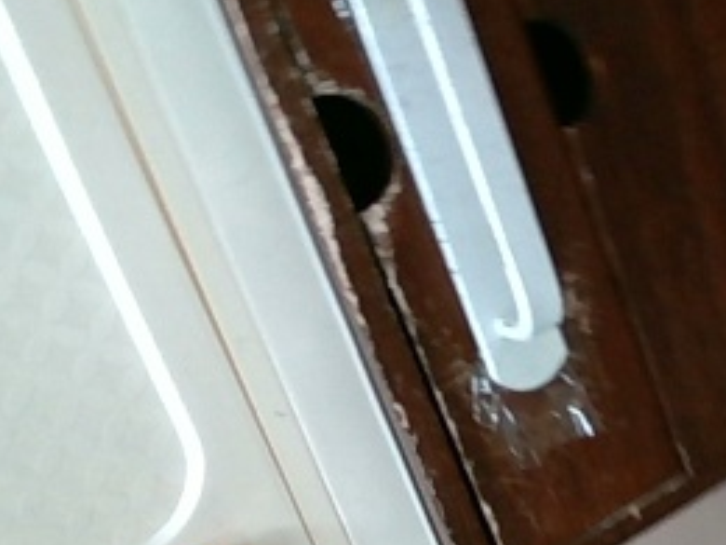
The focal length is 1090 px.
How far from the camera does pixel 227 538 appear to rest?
1.225ft

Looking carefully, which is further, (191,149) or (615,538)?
(615,538)

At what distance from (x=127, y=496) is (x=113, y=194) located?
97 millimetres

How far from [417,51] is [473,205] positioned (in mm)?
53

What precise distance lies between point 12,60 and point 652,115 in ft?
0.703

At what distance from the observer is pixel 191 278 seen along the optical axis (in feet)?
1.191

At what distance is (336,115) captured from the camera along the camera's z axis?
14.26 inches

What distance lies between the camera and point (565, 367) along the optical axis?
386 mm

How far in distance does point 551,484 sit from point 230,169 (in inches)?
6.24

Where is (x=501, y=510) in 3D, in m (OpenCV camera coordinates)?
(0.050, 0.085, 0.384)

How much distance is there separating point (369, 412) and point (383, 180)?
0.082 meters

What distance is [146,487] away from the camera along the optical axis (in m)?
0.365

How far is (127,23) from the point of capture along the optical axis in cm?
35.0

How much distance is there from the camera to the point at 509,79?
37.2cm

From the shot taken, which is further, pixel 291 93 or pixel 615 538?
pixel 615 538

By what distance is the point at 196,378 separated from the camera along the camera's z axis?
14.38 inches

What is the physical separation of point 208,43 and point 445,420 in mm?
148

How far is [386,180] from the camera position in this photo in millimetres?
365

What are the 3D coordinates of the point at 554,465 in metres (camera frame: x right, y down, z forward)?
(0.070, 0.070, 0.388)

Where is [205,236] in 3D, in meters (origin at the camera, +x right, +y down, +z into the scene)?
(-0.050, -0.012, 0.362)
